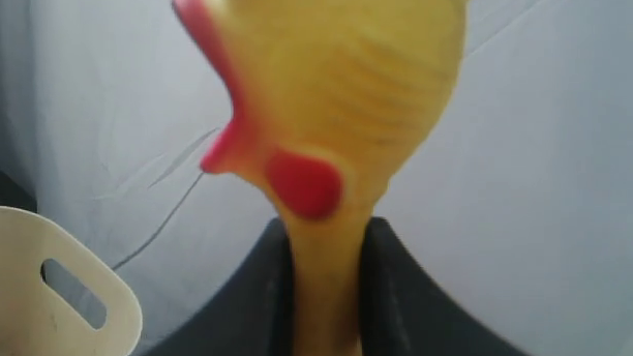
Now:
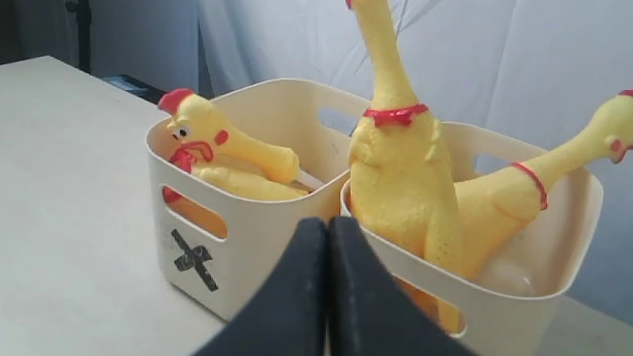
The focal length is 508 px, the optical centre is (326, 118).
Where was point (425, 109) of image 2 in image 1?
out of view
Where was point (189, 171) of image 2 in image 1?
out of view
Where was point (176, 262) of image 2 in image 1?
out of view
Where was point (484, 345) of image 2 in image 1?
out of view
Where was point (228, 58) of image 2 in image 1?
[13, 102]
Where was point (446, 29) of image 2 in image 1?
hidden
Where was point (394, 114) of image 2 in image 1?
out of view
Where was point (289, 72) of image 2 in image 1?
[68, 157]
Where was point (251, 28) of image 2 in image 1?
[38, 84]
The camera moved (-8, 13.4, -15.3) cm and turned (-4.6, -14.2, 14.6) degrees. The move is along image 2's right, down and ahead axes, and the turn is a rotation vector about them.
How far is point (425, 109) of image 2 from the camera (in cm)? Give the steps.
Match in image 1: out of view, so can't triangulate
Estimated depth ≈ 39.7 cm
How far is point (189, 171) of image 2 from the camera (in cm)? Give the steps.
Match in image 1: out of view, so can't triangulate
Estimated depth ≈ 46.6 cm
